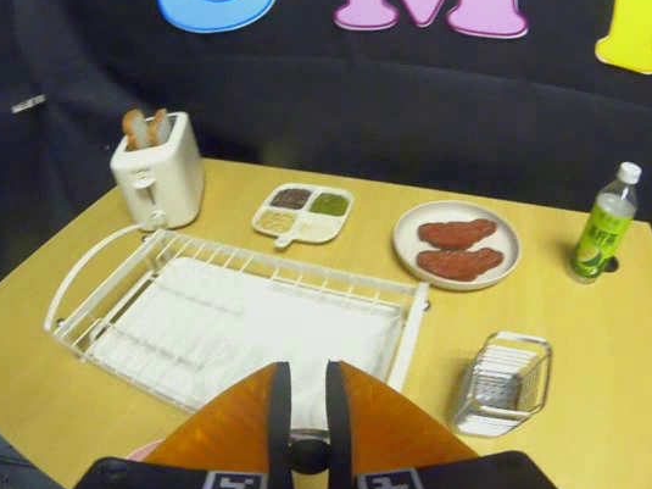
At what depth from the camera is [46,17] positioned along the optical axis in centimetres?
69.3

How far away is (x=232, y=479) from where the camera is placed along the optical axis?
0.072 m

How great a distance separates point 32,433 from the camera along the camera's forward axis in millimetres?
342

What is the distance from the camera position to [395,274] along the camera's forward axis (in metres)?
0.573

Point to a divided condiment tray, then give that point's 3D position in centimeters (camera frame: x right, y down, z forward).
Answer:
(304, 214), at (-3.7, -5.9, 67.7)

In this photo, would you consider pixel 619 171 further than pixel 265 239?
No

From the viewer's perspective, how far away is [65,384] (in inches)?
16.22

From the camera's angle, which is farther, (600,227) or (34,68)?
(34,68)

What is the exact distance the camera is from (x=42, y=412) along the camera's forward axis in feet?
1.217

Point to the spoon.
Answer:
(308, 454)

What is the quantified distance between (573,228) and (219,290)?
0.603 metres

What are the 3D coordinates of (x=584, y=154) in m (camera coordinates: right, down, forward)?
(0.530, -0.194, 0.672)

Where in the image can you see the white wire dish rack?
(235, 314)

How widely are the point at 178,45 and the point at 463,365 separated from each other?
0.861 meters

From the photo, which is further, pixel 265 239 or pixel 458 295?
pixel 265 239

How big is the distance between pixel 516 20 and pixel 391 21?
22.6 centimetres

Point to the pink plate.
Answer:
(143, 450)

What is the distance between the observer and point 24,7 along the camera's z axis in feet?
2.090

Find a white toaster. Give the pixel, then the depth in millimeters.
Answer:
(159, 173), 580 millimeters

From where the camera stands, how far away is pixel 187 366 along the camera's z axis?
1.458 ft

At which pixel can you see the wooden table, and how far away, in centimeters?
(619, 385), 37.1 centimeters

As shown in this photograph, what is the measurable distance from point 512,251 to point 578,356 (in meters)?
0.218

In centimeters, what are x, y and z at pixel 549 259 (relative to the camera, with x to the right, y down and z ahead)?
(35.4, 3.5, 56.7)
